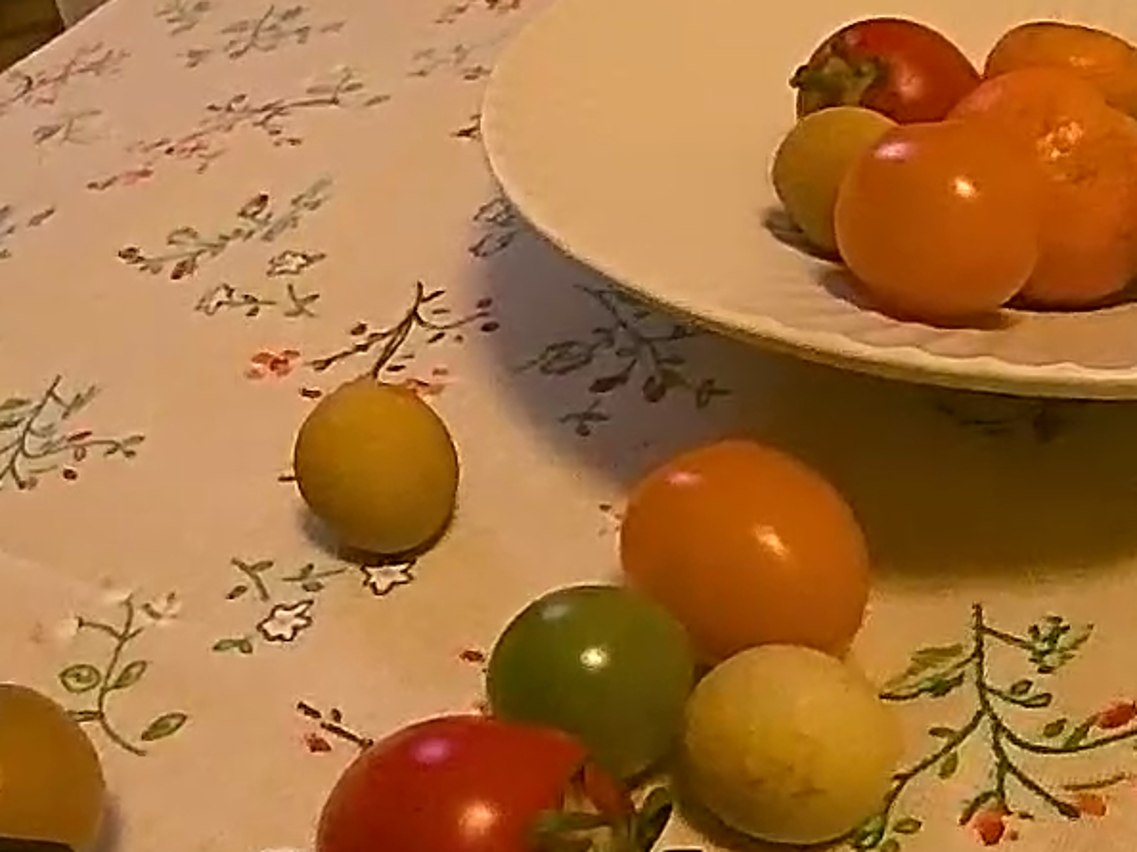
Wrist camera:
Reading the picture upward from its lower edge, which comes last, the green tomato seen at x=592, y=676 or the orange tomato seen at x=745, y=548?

The orange tomato.

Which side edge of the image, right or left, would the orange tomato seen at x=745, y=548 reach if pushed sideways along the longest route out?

Left.

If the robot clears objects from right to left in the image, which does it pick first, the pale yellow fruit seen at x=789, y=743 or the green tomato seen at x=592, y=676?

The pale yellow fruit.

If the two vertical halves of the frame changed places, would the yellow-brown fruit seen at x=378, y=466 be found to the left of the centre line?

No.

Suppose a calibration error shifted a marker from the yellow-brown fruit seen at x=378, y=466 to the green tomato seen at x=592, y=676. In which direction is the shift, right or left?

Right.

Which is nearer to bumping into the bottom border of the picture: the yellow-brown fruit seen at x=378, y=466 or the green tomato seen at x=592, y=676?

The green tomato.

